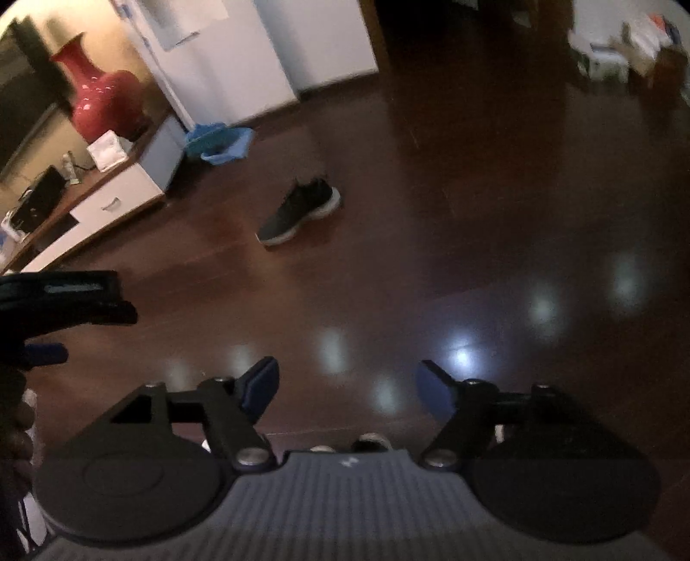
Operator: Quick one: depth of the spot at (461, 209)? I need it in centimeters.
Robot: 75.1
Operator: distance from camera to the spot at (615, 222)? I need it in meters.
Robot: 0.589
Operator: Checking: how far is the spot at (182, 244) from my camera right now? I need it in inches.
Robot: 41.0
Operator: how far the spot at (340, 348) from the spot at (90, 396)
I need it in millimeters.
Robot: 916
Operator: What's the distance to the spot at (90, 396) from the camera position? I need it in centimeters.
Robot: 82.2
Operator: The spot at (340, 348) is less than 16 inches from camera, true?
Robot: no
